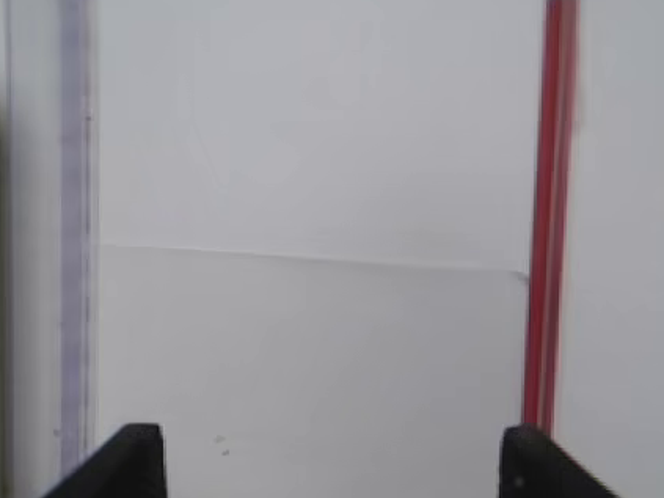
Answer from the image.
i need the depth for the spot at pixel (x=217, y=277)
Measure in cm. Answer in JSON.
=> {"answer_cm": 26.9}
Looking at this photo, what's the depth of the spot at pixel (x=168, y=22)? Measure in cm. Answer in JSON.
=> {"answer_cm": 26.5}
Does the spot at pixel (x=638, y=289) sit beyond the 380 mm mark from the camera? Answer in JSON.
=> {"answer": false}
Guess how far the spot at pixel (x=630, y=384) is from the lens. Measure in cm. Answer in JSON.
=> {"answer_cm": 25.3}
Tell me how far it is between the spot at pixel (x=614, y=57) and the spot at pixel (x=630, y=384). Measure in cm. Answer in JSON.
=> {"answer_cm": 10.6}
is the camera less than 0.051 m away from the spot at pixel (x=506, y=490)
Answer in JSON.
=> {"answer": false}
